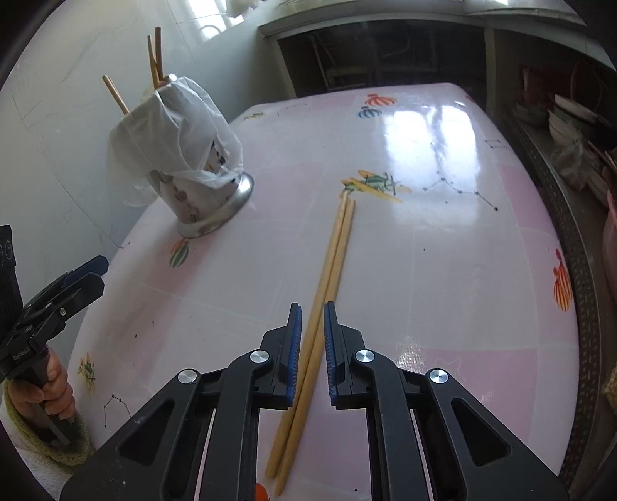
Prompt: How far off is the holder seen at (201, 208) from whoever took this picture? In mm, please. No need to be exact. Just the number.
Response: 237

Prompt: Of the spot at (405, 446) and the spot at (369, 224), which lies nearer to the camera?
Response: spot at (405, 446)

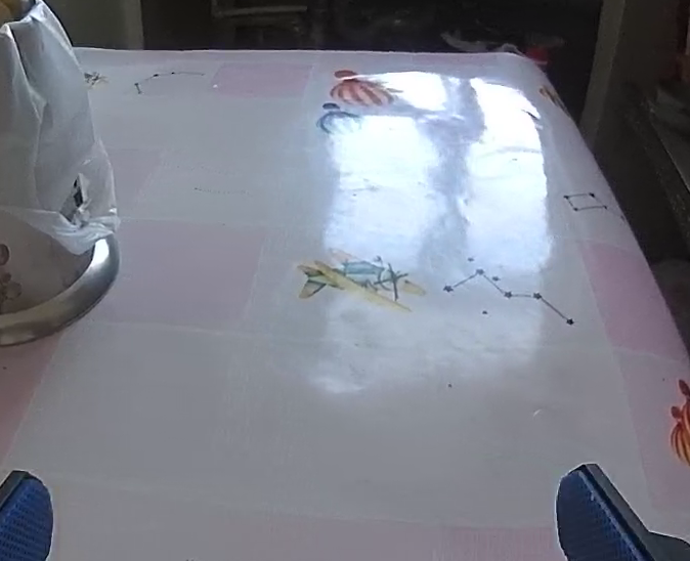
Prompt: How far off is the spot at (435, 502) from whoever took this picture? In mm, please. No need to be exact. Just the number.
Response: 250

